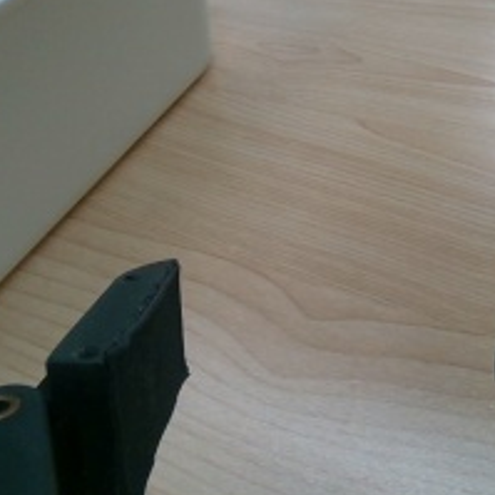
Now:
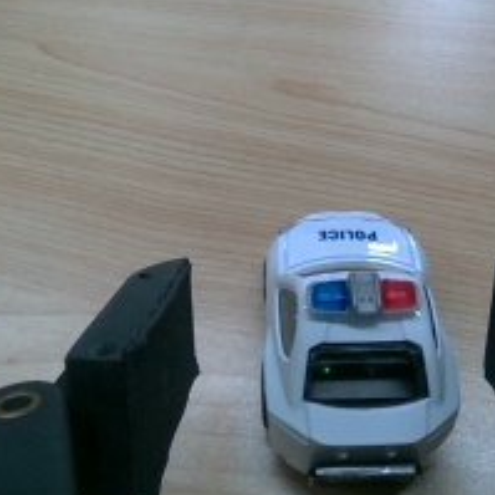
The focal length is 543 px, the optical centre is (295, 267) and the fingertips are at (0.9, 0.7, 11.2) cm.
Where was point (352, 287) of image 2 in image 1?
out of view
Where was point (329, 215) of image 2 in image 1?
out of view
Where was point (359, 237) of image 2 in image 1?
out of view
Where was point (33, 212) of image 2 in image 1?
[376, 247]
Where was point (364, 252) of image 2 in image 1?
out of view
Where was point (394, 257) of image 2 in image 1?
out of view
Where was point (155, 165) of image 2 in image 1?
[467, 222]
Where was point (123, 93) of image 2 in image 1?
[431, 164]
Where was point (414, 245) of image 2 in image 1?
out of view
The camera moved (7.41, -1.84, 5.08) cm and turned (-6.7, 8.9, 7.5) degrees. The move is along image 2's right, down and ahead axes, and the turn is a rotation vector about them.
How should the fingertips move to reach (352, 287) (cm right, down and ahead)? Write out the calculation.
Same point in image 1: out of view, so can't triangulate
Depth ≈ 10.3 cm
Right of the camera = (x - centre x) × depth / focal length = (352 - 295) × 10.3 / 543 = 1.1 cm
Down from the camera = (y - centre y) × depth / focal length = (287 - 267) × 10.3 / 543 = 0.4 cm
Offset = (right, down, depth) - fingertips = (1.1, 0.4, 10.3) - (0.9, 0.7, 11.2) = (0.2, -0.3, -0.9) cm
Between the fingers? yes
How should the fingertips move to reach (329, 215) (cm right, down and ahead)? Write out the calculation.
Same point in image 1: out of view, so can't triangulate
Depth ≈ 14.0 cm
Right of the camera = (x - centre x) × depth / focal length = (329 - 295) × 14.0 / 543 = 0.9 cm
Down from the camera = (y - centre y) × depth / focal length = (215 - 267) × 14.0 / 543 = -1.3 cm
Offset = (right, down, depth) - fingertips = (0.9, -1.3, 14.0) - (0.9, 0.7, 11.2) = (0.0, -2.0, 2.8) cm
Between the fingers? no
